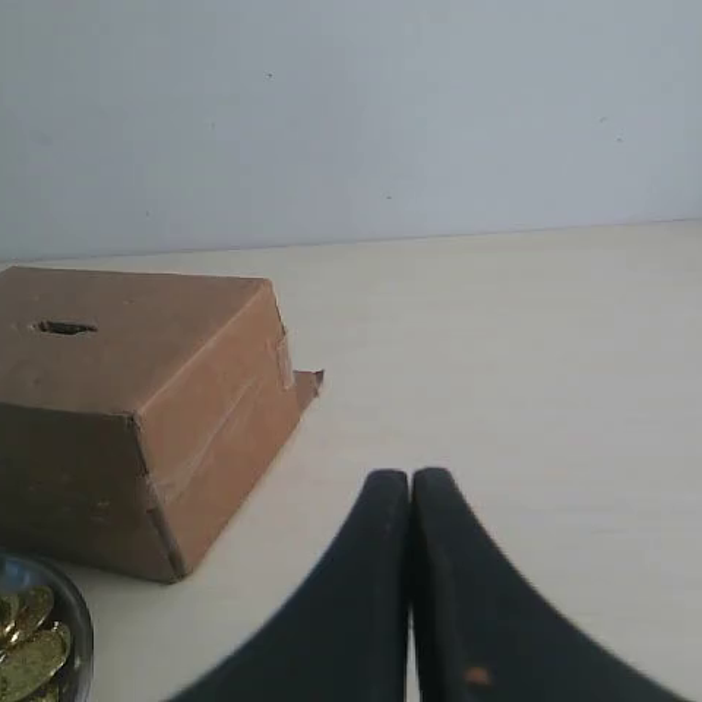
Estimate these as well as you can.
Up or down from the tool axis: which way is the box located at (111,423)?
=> It's down.
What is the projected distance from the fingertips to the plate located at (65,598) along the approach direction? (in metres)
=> About 0.173 m.
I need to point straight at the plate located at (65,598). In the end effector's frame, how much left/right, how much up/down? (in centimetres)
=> Shift 15.5 cm left and 16.4 cm down.
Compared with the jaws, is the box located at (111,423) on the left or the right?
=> Going by the photo, left.
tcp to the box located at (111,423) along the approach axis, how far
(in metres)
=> 0.177 m along the approach axis.
